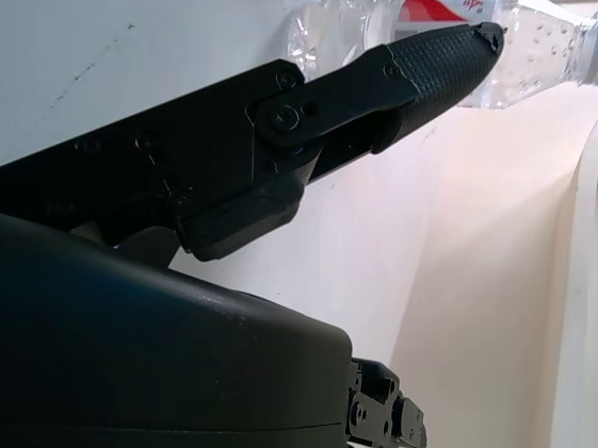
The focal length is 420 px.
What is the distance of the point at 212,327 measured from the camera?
0.065 metres

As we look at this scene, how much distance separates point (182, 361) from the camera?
6.1 centimetres

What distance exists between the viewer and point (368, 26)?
0.225 m

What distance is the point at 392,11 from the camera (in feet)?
0.722

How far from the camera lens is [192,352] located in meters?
0.062

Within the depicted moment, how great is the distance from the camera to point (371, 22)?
0.736ft

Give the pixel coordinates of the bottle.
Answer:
(538, 46)

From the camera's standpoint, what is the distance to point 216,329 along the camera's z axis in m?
0.065

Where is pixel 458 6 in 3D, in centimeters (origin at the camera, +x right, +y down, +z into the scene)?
(8.1, -11.0, 20.6)

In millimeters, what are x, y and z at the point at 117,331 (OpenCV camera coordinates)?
(-23, 14, 56)

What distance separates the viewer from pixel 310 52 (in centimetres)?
23.5
